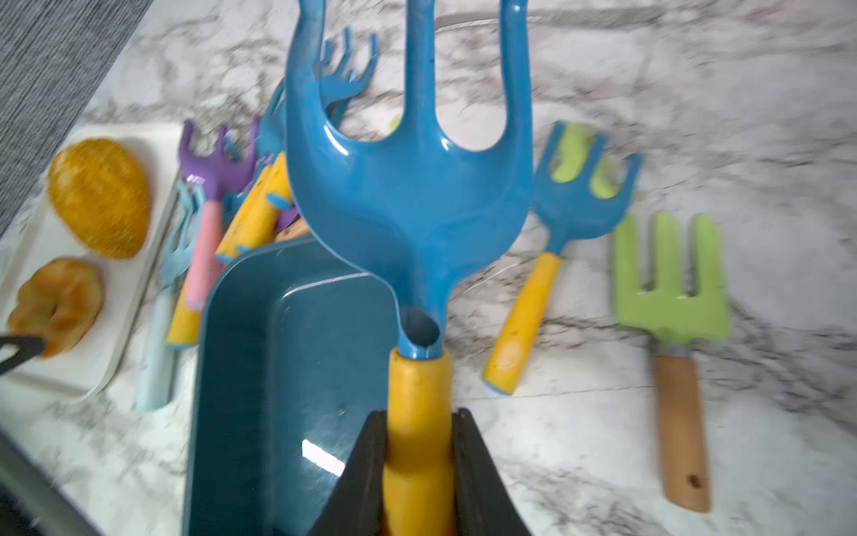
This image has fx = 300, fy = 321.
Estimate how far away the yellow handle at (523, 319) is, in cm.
21.1
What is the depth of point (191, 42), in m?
0.453
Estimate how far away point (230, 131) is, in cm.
37.9
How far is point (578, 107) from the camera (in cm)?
28.4
